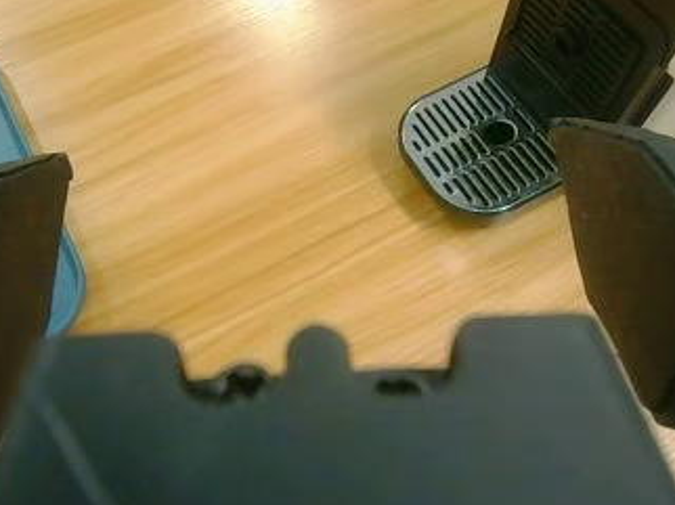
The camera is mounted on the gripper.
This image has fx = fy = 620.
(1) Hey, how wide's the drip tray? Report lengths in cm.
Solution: Roughly 7.3 centimeters.
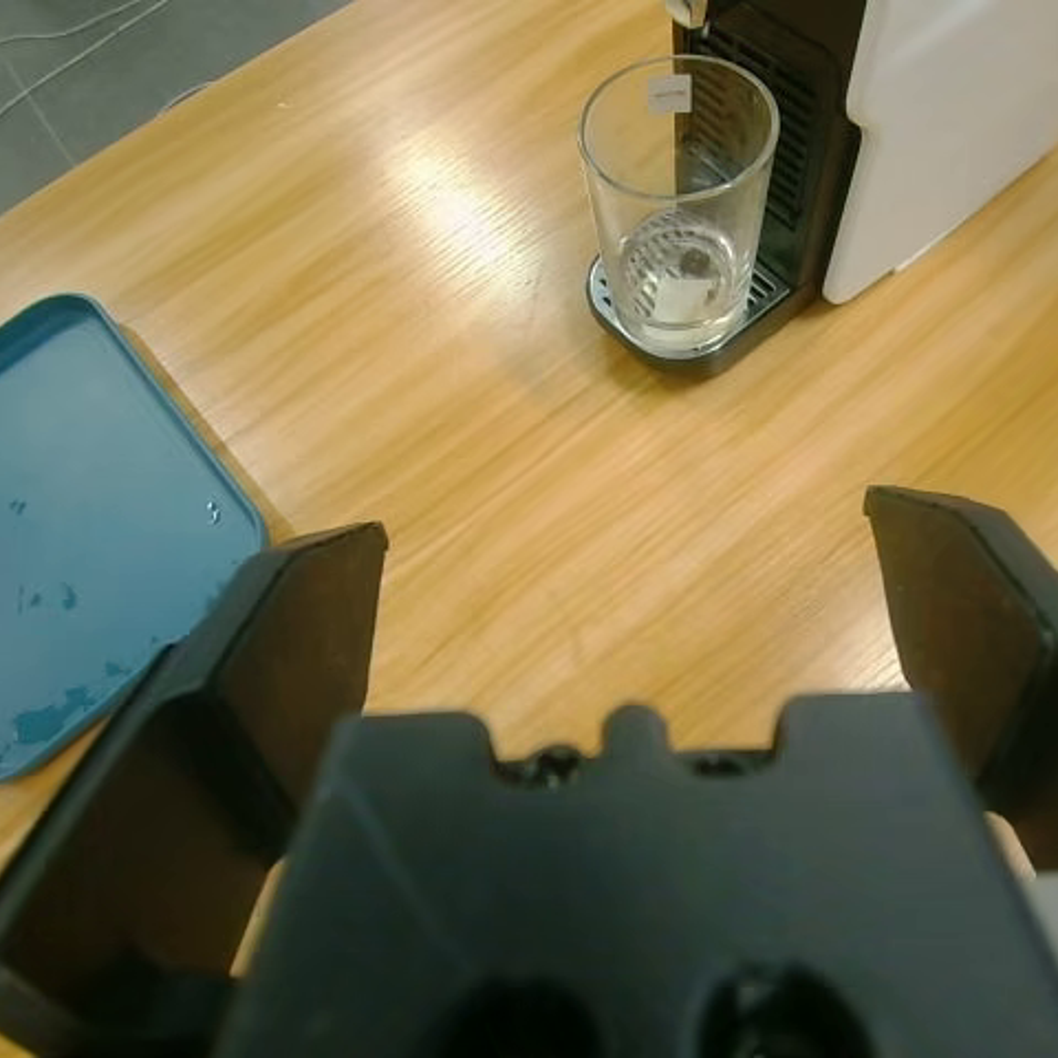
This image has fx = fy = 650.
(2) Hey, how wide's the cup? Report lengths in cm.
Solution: Roughly 6.4 centimeters.
